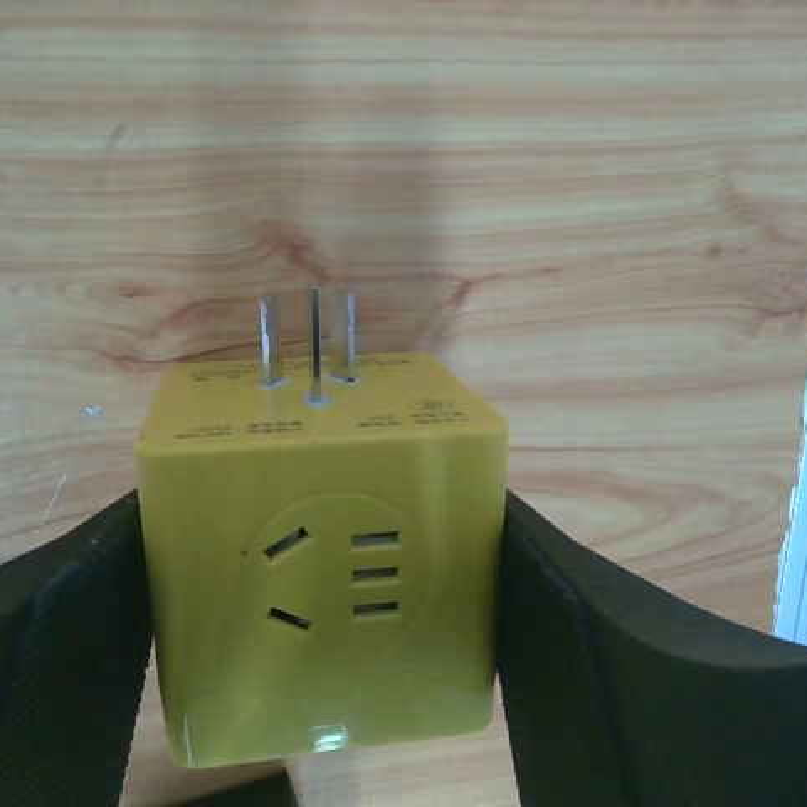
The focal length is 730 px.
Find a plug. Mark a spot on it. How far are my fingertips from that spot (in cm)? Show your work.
Where the fingertips would meet: at (325, 494), depth ≈ 14.9 cm
Plug: at (318, 461), depth ≈ 10.9 cm
Ahead = object depth − fingertip depth = 10.9 − 14.9 = -4.0 cm
Right of the fingertips ≈ 0.0 cm
Down from the fingertips ≈ -1.0 cm
Distance = √(ahead² + right² + down²) = √((-4.0)² + 0.0² + (-1.0)²) = 4.1 cm
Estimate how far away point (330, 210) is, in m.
0.161
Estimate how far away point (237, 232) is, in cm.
15.8
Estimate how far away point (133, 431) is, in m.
0.165
